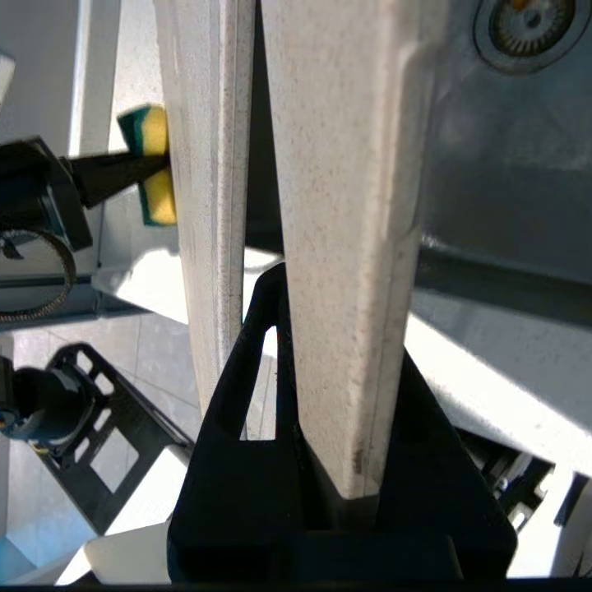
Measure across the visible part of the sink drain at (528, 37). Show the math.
Actual size: about 10.3 cm
Opposite edges: (474, 37), (580, 37)
Size in the image = 580 - 474 = 106 px
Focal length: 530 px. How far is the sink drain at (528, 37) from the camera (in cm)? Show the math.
Distance = focal length * actual size / size in the image = 530 * 10.3 / 106 = 51.5 cm
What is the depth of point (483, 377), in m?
0.402
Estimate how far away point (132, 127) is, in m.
0.407
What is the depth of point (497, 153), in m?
0.576
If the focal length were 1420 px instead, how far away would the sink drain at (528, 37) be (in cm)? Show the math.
Distance = focal length * actual size / size in the image = 1420 * 10.3 / 106 = 138.0 cm
